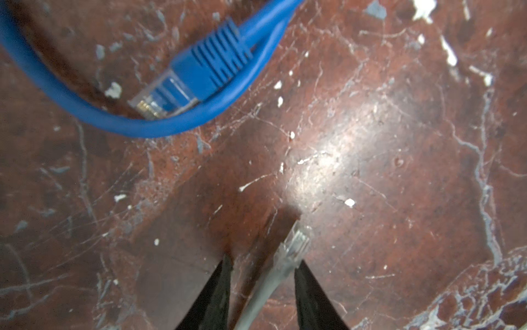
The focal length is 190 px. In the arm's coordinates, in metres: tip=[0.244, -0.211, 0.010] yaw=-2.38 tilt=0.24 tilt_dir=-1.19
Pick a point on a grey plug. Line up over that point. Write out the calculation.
Grey plug: pixel (295, 242)
Where the gripper would land: (259, 263)
Gap right in the picture ≈ 0.018 m
Gap up in the picture ≈ 0.012 m
Picture right, in the arm's axes = (cos(yaw), sin(yaw)) = (cos(-2.38), sin(-2.38)) = (-0.724, -0.690)
Picture up, in the arm's axes = (-sin(yaw), cos(yaw)) = (0.690, -0.724)
Move = gap right × picture right + gap up × picture up = 0.018 × (-0.724, -0.690) + 0.012 × (0.690, -0.724) = (-0.005, -0.021) m
Target = tip + move = (0.244, -0.211) + (-0.005, -0.021) = (0.239, -0.232) m
Distance to move = √((-0.005)² + (-0.021)²) = 0.022 m
Lined up to begin with (within 0.02 m)? 0.022 ≥ 0.02, so no
